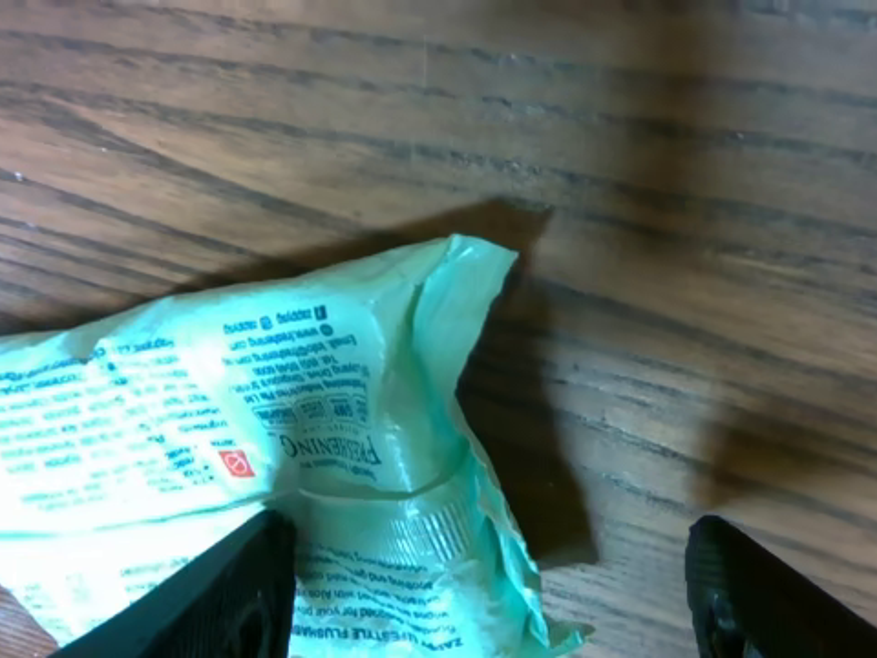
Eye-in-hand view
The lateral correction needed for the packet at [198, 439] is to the left.
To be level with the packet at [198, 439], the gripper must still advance 0.8 centimetres.
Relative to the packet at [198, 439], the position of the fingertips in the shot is lower.
